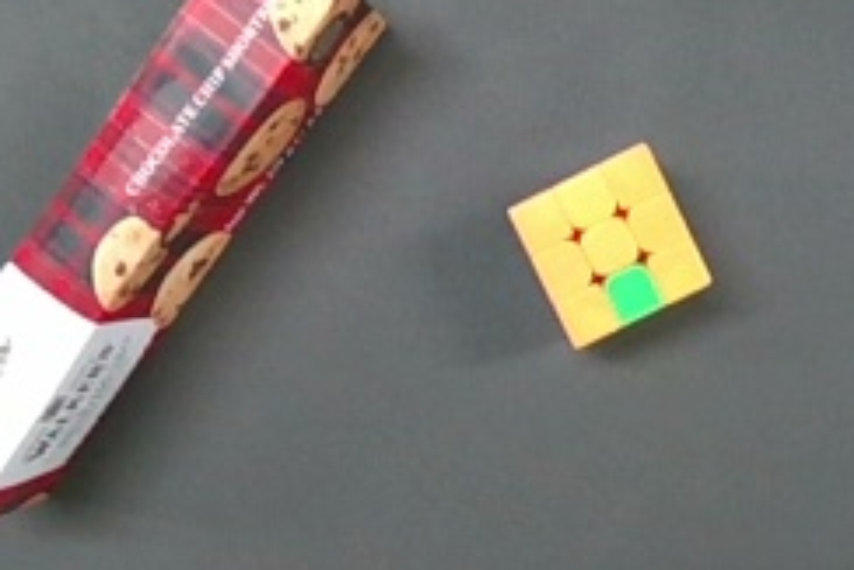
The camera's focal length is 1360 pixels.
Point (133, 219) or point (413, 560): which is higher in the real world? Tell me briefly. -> Point (133, 219) is higher.
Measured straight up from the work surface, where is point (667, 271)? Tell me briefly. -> Its height is 56 mm.
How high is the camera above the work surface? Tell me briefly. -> The camera is at 547 mm.
